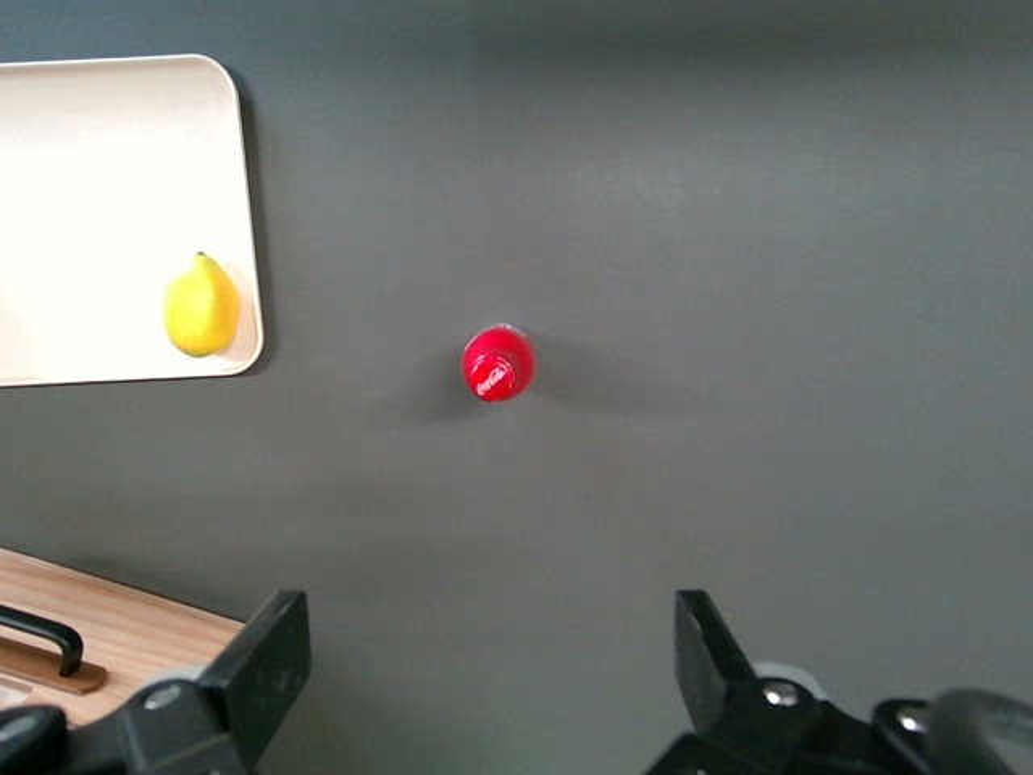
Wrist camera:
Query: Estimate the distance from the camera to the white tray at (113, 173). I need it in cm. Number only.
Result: 52.3
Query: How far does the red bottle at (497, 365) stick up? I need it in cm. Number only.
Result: 15.7
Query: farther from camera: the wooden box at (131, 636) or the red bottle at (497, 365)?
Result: wooden box
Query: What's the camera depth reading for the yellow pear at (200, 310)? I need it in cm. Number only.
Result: 50.2
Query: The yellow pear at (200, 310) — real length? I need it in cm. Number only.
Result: 8.6
